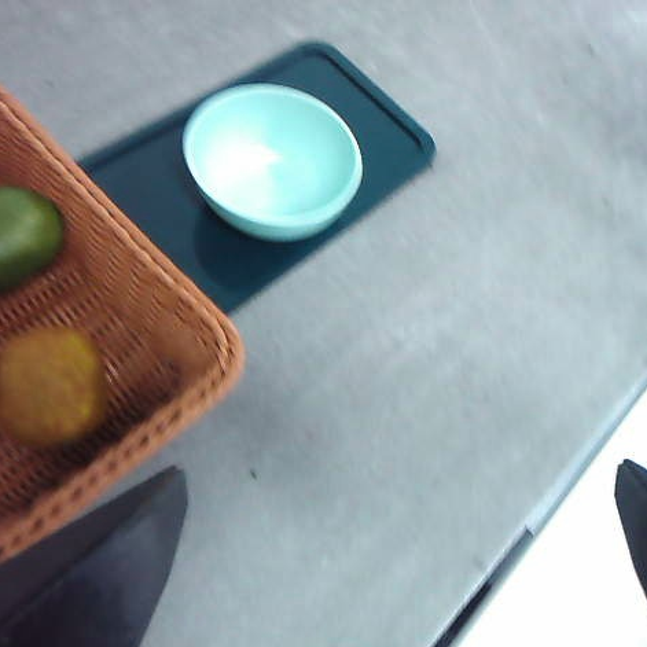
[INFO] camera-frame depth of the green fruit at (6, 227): 37 centimetres
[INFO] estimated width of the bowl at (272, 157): 12 centimetres
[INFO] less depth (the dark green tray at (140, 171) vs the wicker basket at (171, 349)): The wicker basket
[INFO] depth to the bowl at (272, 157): 50 centimetres
